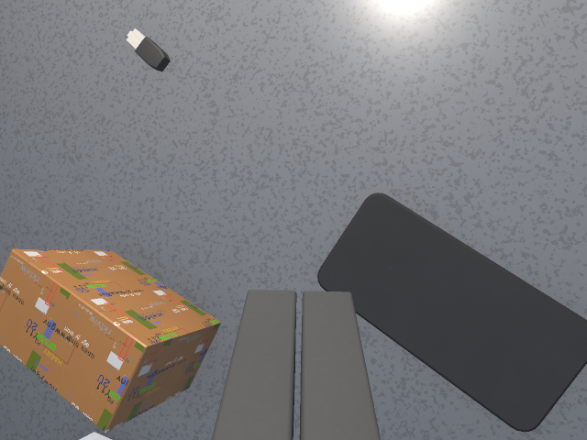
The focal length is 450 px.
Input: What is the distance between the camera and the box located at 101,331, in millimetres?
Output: Approx. 249 millimetres
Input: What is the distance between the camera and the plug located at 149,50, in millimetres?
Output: Approx. 344 millimetres
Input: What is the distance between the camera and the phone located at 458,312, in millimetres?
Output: Approx. 266 millimetres
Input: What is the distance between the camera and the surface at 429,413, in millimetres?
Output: Approx. 275 millimetres
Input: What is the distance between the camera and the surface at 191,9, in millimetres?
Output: Approx. 349 millimetres
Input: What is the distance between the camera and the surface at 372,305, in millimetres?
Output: Approx. 282 millimetres
